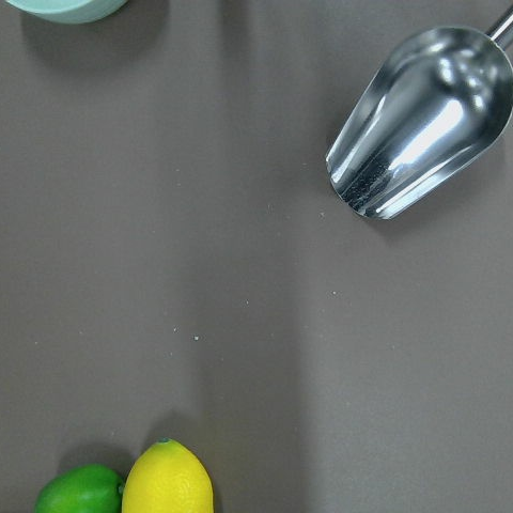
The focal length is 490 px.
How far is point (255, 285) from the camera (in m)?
0.397
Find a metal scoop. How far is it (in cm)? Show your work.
Location: (436, 104)
Endpoints: (396, 49), (491, 144)
Span in pixels = √((491 − 396)² + (144 − 49)²) = 134 px
True span ≈ 9.6 cm
Distance = focal length × true span ÷ span in pixels = 490 × 9.6 ÷ 134 = 35.1 cm
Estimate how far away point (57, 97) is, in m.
0.423
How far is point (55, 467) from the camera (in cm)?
41.3
